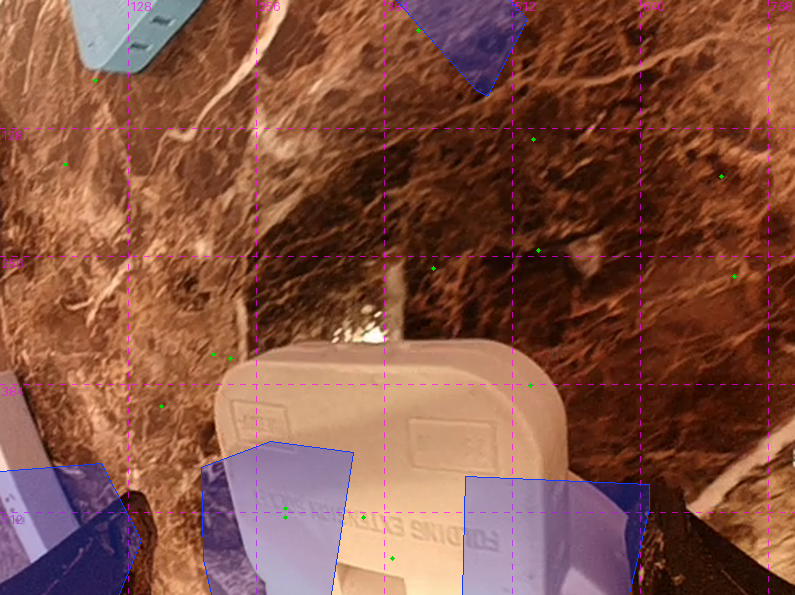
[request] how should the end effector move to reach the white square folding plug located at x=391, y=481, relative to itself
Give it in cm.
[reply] The gripper-frame move from the fingertips to the white square folding plug located at x=391, y=481 is 0.0 cm to the right, 1.7 cm up and 0.2 cm back.
